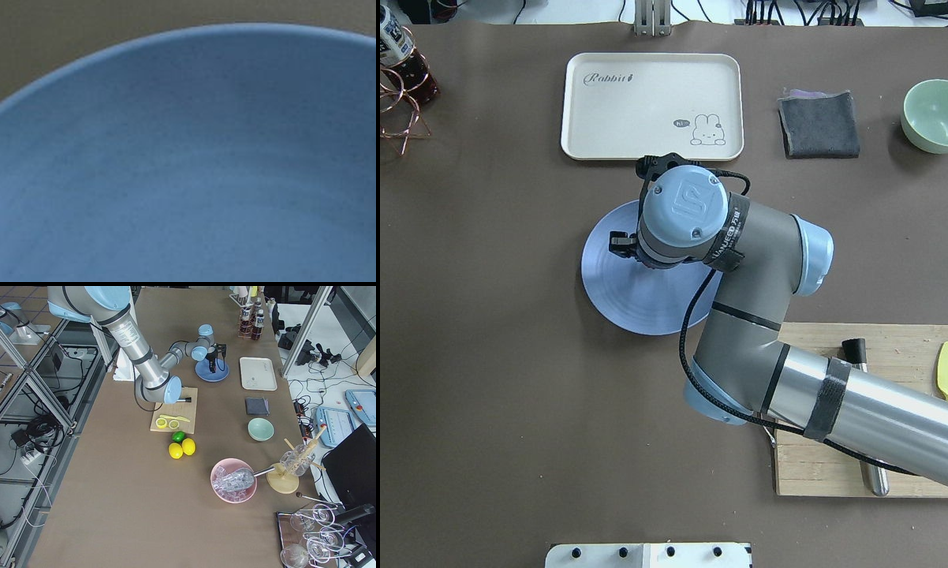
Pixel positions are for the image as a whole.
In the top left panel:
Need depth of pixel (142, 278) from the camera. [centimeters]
Approx. 17.9 centimeters
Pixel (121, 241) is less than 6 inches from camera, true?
No
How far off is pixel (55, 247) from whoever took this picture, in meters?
Approx. 0.180 meters
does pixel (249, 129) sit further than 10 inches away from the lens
No
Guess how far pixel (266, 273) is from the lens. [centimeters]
Approx. 17.6 centimeters
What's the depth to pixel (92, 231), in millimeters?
Approx. 180 millimeters
